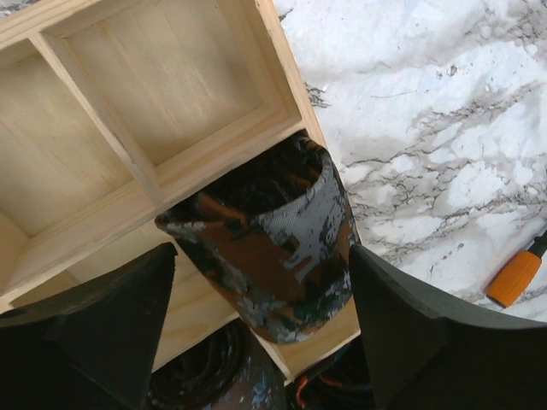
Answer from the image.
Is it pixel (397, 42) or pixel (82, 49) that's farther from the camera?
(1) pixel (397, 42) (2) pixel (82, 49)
(1)
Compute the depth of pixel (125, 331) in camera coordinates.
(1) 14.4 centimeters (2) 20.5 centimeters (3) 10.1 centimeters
(3)
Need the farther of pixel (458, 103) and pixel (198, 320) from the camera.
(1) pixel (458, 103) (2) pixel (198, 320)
(1)
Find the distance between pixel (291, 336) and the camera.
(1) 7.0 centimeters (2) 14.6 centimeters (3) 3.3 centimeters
(2)
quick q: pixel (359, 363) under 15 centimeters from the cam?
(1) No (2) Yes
(1)
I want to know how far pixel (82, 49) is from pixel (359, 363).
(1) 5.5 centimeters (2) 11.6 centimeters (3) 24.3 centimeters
(3)
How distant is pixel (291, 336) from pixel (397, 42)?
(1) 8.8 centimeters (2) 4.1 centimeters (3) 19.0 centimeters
(3)
